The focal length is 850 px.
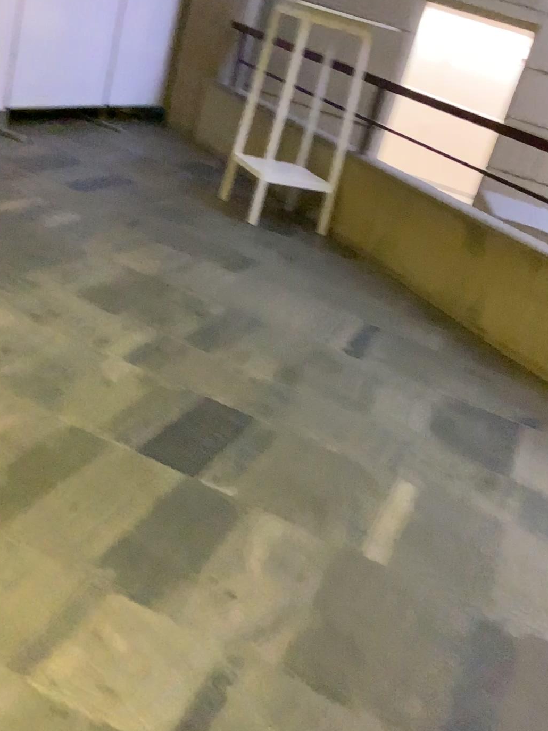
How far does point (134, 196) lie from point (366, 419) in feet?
7.75

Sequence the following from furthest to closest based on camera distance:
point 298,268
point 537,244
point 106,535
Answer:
1. point 298,268
2. point 537,244
3. point 106,535

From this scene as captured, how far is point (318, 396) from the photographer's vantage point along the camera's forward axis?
289 cm

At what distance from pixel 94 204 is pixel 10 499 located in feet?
8.61

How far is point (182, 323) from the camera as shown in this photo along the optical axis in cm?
314

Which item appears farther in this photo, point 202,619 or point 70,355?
point 70,355

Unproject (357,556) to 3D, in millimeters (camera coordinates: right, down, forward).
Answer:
(207, 468, 2094)

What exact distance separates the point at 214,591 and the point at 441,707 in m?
0.52

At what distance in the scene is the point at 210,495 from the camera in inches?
84.5

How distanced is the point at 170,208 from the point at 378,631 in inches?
126

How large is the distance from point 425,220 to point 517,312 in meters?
0.85

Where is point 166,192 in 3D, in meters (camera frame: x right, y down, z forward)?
(-0.62, -1.00, 4.90)

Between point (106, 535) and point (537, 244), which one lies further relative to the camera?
point (537, 244)

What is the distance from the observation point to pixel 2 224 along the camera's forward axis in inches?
143

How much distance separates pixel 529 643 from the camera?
194 cm

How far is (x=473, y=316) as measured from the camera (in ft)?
13.2

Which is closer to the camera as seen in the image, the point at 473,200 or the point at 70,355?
the point at 70,355

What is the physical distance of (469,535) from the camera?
2325mm

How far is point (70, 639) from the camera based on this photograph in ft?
5.19

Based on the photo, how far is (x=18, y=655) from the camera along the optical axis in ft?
4.98

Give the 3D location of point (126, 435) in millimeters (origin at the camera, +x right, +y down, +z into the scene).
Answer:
(-400, 191, 2307)

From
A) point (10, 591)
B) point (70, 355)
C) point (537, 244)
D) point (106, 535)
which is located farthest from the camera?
point (537, 244)

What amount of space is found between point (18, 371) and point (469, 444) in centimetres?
148
